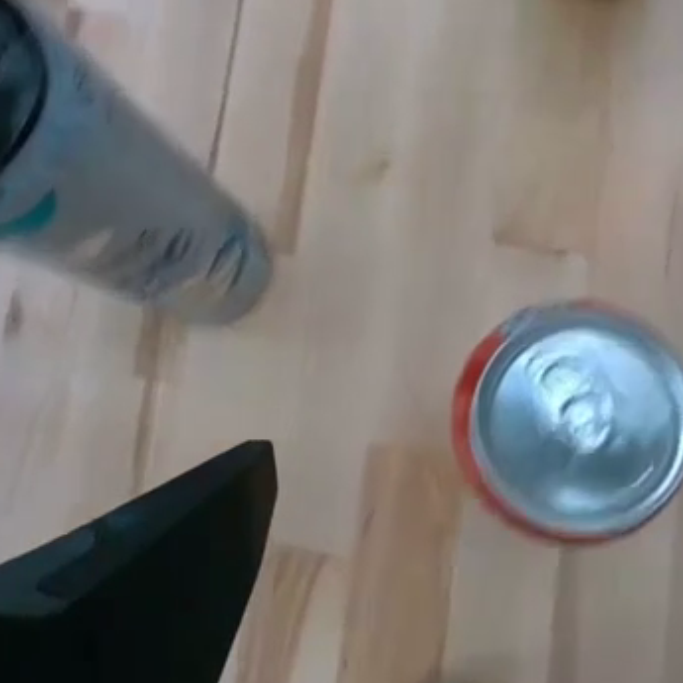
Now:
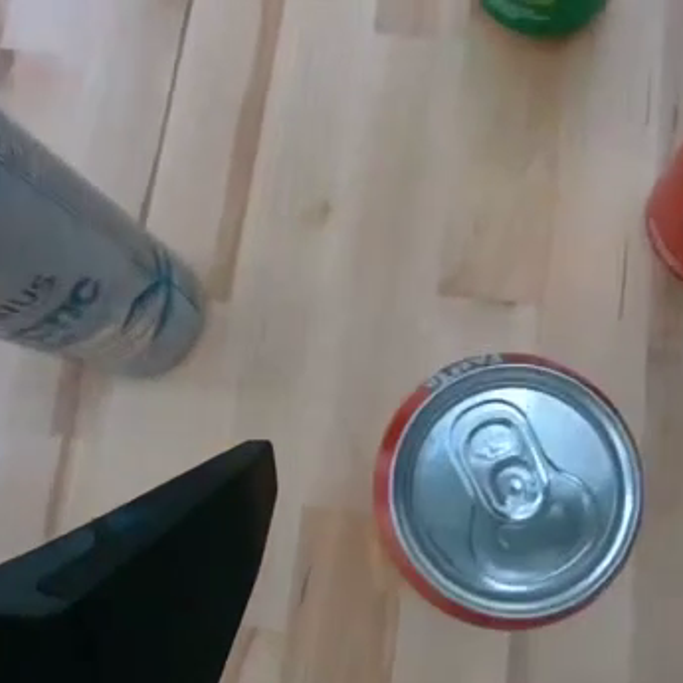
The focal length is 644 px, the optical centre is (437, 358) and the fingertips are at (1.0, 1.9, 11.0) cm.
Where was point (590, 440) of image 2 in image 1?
[651, 381]
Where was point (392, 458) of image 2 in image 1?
[473, 395]
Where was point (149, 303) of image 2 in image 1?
[228, 256]
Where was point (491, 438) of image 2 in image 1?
[563, 377]
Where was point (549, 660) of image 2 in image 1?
[596, 579]
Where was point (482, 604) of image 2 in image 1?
[549, 523]
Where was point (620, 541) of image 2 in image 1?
[676, 469]
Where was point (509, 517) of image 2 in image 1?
[579, 445]
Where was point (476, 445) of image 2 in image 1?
[550, 382]
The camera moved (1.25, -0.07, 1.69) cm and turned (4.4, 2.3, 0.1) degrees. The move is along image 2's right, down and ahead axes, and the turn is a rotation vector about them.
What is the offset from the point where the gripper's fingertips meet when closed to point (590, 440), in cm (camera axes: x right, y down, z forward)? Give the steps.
Same point in image 1: (651, 381)
Lens distortion: small
Without the rotation = (651, 381) rotated by (-4.4, -2.3, -0.1) degrees = (624, 430)
Parallax in x = 624 − 590 = 34 px
Pixels from centre = 624 − 437 = 187 px
Depth = (focal length × move right − pixels from centre × move ahead) ÷ parallax = (644 × 1.25 − 187 × 1.69) ÷ 34 = (805 − 316.03) ÷ 34 = 488.97 ÷ 34 = 14.4 cm
Right of the camera = (x − centre x) × depth ÷ focal length = (590 − 437) × 14.4 ÷ 644 = 3.4 cm
Down from the camera = (y − centre y) × depth ÷ focal length = (440 − 358) × 14.4 ÷ 644 = 1.8 cm
From the fingertips = (right, down, depth) − fingertips = (3.4, 1.8, 14.4) − (1.0, 1.9, 11.0) = (2.4, -0.1, 3.4) cm
Between the fingers? no
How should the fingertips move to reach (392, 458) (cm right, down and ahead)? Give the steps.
Same point in image 1: (473, 395)
Lens distortion: small
Without the rotation = (473, 395) rotated by (-4.4, -2.3, -0.1) degrees = (447, 445)
Parallax in x = 447 − 392 = 55 px
Pixels from centre = 447 − 437 = 10 px
Depth = (focal length × move right − pixels from centre × move ahead) ÷ parallax = (644 × 1.25 − 10 × 1.69) ÷ 55 = (805 − 16.9) ÷ 55 = 788.1 ÷ 55 = 14.3 cm
Right of the camera = (x − centre x) × depth ÷ focal length = (392 − 437) × 14.3 ÷ 644 = -1.0 cm
Down from the camera = (y − centre y) × depth ÷ focal length = (458 − 358) × 14.3 ÷ 644 = 2.2 cm
From the fingertips = (right, down, depth) − fingertips = (-1.0, 2.2, 14.3) − (1.0, 1.9, 11.0) = (-2.0, 0.3, 3.3) cm
Between the fingers? no
